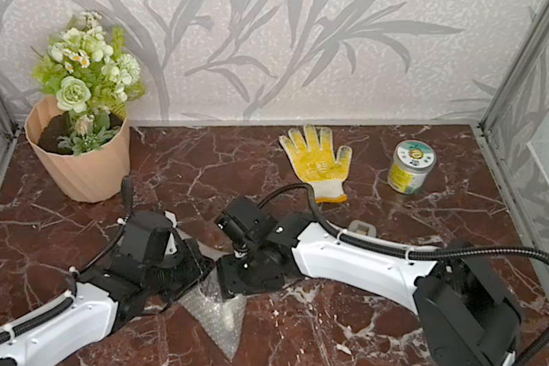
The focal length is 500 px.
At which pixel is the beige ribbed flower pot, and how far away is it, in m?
(97, 177), 0.983 m
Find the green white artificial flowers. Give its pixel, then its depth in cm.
(86, 66), 91.7 cm
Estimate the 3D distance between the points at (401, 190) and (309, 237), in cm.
52.5
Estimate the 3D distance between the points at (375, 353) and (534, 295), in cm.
33.9
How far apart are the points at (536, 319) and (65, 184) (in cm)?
92.5
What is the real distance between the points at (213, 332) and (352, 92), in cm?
67.2
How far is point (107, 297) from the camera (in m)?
0.62
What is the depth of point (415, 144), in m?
1.07
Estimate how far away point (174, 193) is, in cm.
110.5
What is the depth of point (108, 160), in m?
0.97
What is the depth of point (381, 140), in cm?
120.2
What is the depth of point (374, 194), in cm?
110.4
